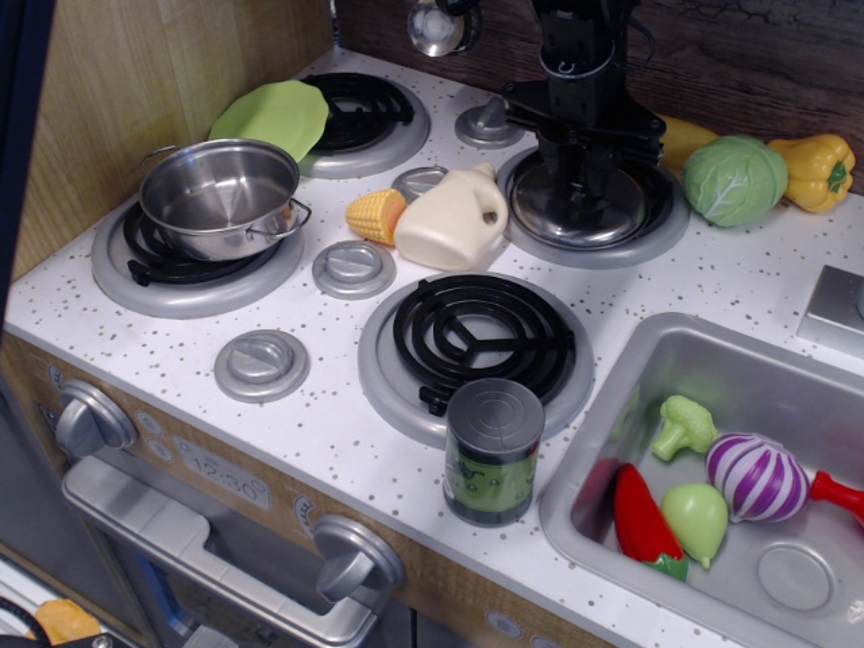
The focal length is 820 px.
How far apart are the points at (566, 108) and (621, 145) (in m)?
0.041
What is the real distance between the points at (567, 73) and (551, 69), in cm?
1.0
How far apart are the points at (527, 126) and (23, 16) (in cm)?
39.4
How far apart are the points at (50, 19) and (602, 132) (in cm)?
38.3
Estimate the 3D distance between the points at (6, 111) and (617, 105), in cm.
38.3
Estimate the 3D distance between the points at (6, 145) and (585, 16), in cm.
32.1
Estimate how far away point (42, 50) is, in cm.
16.7
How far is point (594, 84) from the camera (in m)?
0.454
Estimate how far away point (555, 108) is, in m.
0.485
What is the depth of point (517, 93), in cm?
50.4
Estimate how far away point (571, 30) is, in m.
0.428
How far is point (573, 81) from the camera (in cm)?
45.8
